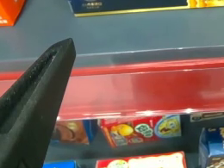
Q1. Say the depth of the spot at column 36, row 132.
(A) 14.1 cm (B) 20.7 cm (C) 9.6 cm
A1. (C)

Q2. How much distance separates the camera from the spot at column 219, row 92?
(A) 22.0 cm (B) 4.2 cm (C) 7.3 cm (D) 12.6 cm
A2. (A)

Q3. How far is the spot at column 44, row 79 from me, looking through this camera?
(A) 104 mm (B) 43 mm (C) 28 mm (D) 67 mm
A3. (A)

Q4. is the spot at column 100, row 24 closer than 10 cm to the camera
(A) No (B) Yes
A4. (A)

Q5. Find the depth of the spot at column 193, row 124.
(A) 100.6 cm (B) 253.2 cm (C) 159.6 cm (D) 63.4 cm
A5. (D)

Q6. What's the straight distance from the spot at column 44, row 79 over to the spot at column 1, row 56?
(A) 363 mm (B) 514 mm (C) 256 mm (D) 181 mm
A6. (D)

